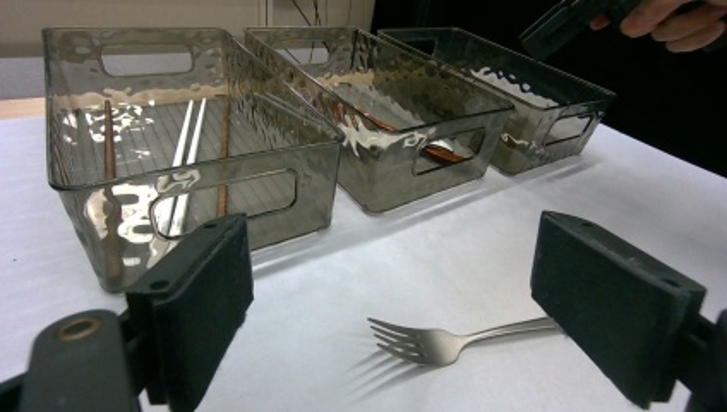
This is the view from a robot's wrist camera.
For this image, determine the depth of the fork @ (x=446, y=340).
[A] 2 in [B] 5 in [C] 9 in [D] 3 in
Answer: [C]
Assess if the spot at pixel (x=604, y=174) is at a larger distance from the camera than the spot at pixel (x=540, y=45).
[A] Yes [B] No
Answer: [A]
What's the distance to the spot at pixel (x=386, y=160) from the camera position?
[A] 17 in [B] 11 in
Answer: [B]
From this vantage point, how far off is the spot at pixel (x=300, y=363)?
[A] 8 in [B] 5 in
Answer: [A]
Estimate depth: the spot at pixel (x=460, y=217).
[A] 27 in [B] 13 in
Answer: [B]
